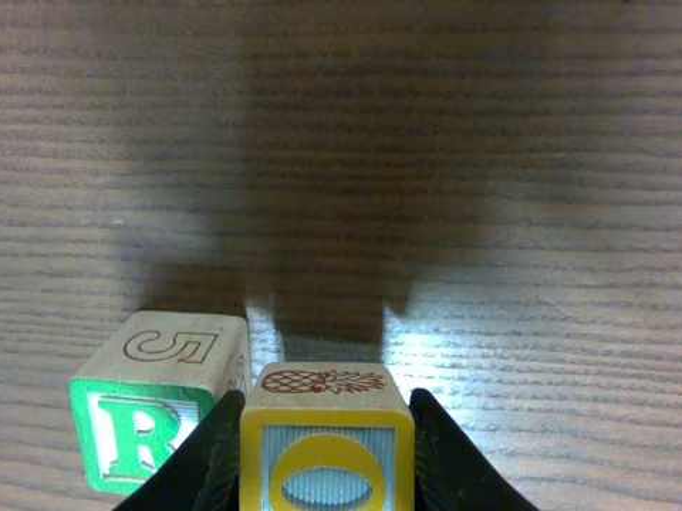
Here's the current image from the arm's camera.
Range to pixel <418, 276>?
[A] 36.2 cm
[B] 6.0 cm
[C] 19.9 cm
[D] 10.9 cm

[D] 10.9 cm

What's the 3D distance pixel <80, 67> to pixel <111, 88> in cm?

0.8 cm

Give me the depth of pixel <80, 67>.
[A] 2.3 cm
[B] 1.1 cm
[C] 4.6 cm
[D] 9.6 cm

[D] 9.6 cm

